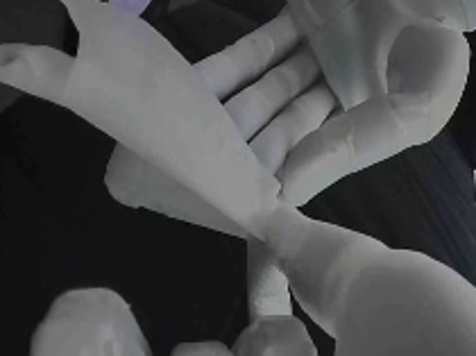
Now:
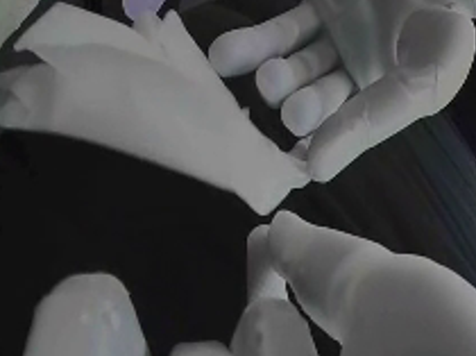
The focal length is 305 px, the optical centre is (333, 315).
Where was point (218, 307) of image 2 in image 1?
[204, 312]
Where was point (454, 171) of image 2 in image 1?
[449, 181]
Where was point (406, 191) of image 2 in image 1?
[400, 201]
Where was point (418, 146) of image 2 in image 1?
[413, 155]
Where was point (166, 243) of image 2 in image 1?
[153, 245]
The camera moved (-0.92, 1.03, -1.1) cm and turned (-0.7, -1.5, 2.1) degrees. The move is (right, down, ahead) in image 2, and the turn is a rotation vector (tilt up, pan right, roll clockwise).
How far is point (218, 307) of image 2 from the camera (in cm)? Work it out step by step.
Same point in image 1: (204, 312)
Lens distortion: too large to triangulate
Depth ≈ 57.4 cm
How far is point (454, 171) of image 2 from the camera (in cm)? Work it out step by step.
Same point in image 1: (449, 181)
Lens distortion: too large to triangulate
Depth ≈ 190.5 cm
